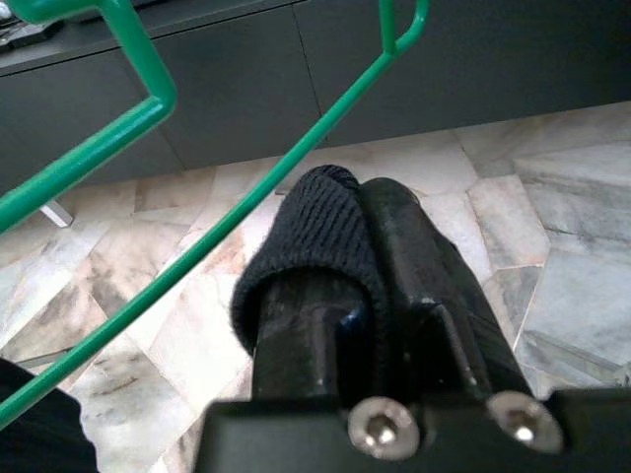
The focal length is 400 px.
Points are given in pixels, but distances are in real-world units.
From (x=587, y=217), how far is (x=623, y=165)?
190mm

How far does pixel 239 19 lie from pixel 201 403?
74.0 centimetres

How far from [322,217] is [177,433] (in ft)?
2.831

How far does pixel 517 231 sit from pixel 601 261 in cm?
16.6

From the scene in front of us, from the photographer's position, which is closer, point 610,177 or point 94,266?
point 610,177

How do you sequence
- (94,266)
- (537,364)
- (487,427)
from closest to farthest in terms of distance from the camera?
1. (487,427)
2. (537,364)
3. (94,266)

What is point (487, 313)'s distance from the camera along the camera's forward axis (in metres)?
0.080

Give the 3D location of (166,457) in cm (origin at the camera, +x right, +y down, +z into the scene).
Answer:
(-28.4, 43.5, 75.9)

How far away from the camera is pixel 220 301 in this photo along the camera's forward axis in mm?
963

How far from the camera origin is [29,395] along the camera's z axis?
4.38 inches

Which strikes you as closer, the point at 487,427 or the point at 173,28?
the point at 487,427

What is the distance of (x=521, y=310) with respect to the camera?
767 mm

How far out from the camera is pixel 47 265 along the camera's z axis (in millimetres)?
1222

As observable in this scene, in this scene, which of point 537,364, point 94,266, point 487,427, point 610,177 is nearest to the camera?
point 487,427

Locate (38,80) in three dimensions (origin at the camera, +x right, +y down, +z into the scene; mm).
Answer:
(-579, -316, 837)

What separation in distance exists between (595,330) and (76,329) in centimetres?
115.9

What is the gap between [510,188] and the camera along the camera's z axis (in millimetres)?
968

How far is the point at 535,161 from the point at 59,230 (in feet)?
4.812

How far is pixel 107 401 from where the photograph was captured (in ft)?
2.849

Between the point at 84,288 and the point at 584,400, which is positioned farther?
the point at 84,288

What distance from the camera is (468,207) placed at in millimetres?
962

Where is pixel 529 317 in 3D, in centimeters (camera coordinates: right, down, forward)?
(41.1, 16.6, 75.5)

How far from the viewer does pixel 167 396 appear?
839 mm
